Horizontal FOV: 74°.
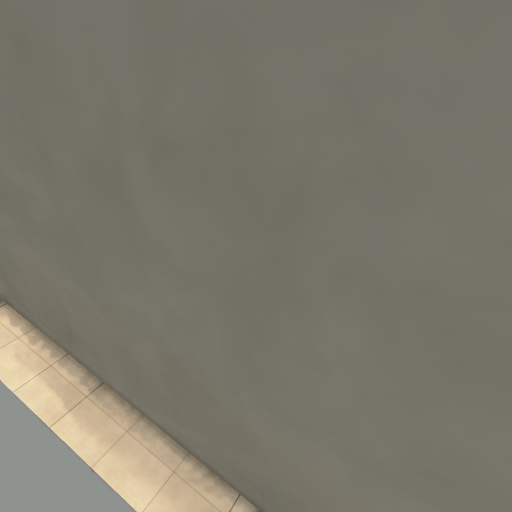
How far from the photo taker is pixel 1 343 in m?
1.924

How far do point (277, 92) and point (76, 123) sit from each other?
2.141 feet

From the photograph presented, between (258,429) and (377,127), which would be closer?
(377,127)

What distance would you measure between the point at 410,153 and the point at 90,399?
6.131ft

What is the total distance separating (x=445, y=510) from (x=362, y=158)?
2.993 feet

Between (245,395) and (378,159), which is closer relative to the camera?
(378,159)

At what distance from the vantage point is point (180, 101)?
735 millimetres

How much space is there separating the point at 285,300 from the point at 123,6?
728 mm

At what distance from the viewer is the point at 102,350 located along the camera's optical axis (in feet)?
5.351

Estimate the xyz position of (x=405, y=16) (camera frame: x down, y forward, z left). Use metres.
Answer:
(-0.331, 0.469, -0.206)

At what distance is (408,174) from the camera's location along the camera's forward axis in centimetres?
55.7

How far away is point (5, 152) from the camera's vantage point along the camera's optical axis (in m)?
1.261

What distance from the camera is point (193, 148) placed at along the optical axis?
774 mm

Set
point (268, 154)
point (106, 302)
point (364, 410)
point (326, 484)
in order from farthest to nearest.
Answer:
point (106, 302), point (326, 484), point (364, 410), point (268, 154)

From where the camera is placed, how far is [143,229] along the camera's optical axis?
1.016 m

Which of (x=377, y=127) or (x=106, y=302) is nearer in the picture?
(x=377, y=127)

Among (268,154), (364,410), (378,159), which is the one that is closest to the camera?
(378,159)

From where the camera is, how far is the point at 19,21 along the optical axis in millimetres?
896

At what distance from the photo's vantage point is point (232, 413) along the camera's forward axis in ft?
4.029

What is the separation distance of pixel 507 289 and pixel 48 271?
5.525 feet

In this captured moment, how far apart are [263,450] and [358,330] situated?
29.28 inches

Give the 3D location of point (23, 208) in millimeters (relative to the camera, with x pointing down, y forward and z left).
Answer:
(-195, 1394, 954)

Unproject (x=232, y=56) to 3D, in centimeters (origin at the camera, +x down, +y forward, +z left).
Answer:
(-36.9, 62.7, 4.3)
